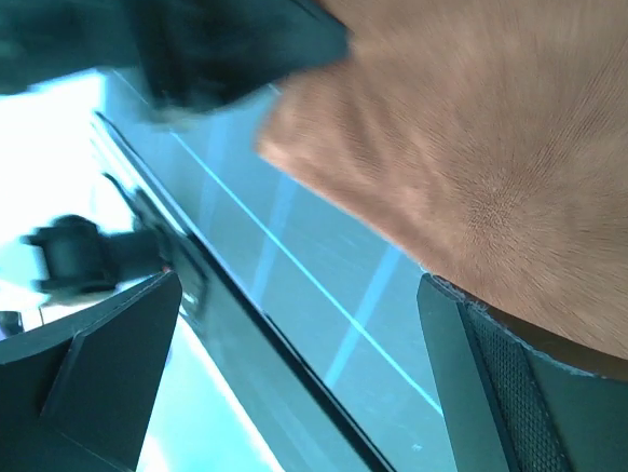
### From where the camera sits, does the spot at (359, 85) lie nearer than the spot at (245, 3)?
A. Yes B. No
B.

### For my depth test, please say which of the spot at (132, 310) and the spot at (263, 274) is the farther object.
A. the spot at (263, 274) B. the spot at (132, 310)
A.

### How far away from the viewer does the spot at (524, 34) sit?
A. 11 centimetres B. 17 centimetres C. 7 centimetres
B.

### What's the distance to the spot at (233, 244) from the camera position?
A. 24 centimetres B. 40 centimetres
B.

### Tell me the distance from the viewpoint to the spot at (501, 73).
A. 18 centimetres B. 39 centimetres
A.

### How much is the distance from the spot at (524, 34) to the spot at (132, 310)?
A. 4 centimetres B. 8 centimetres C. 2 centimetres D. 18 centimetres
D.

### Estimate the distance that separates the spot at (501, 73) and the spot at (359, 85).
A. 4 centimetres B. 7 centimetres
B.

